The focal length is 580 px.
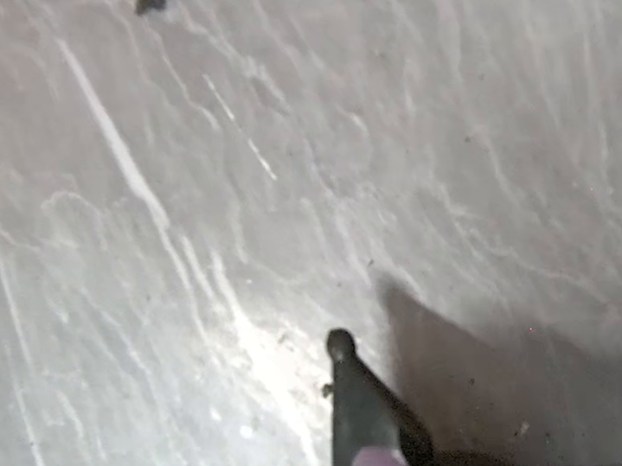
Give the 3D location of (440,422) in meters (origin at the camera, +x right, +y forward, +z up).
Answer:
(0.022, 0.095, -0.030)

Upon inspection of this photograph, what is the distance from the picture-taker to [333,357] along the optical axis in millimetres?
99

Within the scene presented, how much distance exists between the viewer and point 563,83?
80 millimetres

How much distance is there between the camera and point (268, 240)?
0.103 m

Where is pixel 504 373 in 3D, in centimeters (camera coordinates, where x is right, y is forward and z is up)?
(3.2, 8.9, -2.2)

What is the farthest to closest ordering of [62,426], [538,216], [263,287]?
[62,426], [263,287], [538,216]

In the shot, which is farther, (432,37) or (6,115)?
(6,115)

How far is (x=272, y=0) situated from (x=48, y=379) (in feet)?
0.259

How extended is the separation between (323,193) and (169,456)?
0.057 m

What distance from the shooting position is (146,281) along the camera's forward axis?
11.4cm

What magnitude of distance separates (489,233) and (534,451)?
0.116 ft

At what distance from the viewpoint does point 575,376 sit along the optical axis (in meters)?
0.085

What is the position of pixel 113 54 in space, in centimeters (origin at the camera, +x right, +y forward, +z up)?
(-3.0, 11.0, 2.7)

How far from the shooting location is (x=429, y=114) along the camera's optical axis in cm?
8.9

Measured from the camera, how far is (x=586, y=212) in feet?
0.266

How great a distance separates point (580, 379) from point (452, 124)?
0.141 ft

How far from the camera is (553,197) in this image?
8.3 centimetres

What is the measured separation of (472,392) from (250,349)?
0.130ft

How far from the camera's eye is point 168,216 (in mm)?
110

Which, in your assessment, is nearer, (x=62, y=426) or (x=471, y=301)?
(x=471, y=301)

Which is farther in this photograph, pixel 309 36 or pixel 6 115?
pixel 6 115

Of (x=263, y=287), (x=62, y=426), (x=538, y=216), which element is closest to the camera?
(x=538, y=216)
